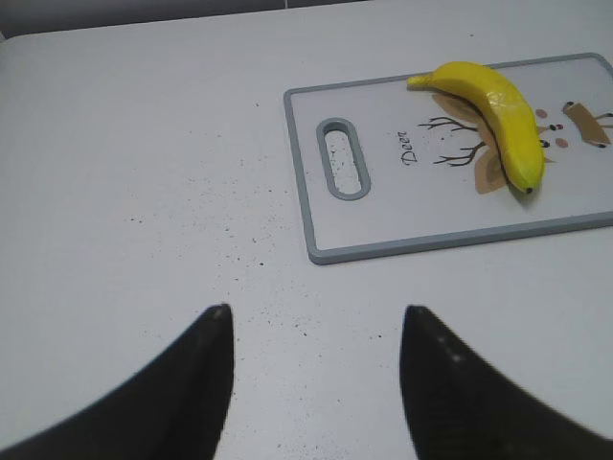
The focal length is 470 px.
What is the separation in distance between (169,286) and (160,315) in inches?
1.03

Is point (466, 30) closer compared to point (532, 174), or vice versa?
point (532, 174)

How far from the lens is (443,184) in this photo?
1.409ft

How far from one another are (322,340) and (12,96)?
18.15 inches

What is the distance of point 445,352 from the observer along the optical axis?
93mm

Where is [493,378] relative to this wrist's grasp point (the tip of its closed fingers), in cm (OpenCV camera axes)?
(3.1, -0.4, -3.6)

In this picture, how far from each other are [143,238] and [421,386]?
357 millimetres

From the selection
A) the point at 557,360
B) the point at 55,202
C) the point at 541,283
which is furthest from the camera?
the point at 55,202

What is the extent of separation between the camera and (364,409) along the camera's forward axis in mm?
319

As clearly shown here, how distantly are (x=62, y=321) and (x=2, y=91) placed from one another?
1.097 feet

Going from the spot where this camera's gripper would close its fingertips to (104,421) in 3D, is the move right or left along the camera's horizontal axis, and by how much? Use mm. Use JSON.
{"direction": "left", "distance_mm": 32}

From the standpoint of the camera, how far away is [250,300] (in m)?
0.37

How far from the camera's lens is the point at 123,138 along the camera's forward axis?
49.2cm

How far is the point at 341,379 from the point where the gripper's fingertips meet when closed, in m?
0.23

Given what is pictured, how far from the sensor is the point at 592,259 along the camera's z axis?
0.38 m

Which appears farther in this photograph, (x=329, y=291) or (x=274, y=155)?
(x=274, y=155)

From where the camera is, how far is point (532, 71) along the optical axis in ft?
1.70

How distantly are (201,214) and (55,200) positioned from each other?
142mm

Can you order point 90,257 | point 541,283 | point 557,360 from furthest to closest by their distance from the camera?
point 90,257 → point 541,283 → point 557,360

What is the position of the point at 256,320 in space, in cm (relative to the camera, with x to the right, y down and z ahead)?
(-4.1, 8.0, 36.2)

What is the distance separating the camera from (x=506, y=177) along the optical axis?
0.43 meters

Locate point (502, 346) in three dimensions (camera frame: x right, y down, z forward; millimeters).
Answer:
(139, 94, 341)

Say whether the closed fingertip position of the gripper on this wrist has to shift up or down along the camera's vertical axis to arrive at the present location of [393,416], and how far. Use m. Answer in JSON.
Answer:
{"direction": "down", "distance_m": 0.101}

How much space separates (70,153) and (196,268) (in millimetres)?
205

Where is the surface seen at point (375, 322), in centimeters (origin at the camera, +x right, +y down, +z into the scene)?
(5.0, 8.0, 35.6)

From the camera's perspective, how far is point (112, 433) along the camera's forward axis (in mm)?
66

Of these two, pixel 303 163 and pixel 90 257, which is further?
pixel 303 163
